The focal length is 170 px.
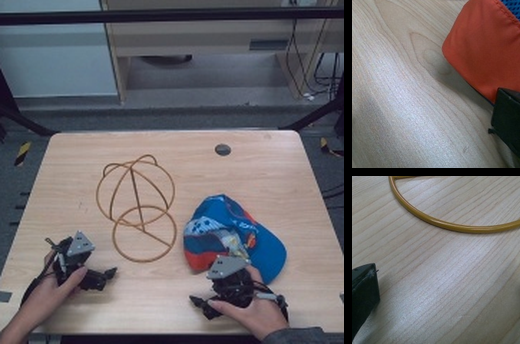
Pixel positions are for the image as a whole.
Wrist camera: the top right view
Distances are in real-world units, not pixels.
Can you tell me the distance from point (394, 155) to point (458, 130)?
38 millimetres

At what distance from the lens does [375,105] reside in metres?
0.101

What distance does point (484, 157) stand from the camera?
0.097 metres

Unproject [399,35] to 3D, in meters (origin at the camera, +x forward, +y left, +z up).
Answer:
(0.130, 0.028, 0.037)

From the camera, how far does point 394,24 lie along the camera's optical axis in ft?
0.445

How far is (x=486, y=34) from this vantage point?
3.61 inches

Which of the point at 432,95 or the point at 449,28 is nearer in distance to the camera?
the point at 432,95

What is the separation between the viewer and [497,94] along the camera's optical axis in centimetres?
9.3

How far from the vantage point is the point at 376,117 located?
0.319ft

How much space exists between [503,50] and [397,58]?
0.218 ft

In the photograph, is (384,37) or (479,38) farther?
(384,37)

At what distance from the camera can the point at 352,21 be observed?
131 mm

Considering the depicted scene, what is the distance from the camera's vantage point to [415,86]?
0.111 m

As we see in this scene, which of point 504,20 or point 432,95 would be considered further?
point 432,95

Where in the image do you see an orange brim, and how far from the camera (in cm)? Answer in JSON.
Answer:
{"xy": [510, 57], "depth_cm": 9.4}

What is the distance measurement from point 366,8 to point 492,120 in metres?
0.131

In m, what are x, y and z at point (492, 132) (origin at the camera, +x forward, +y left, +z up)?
(0.104, -0.031, -0.027)

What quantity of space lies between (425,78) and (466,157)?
0.173 ft
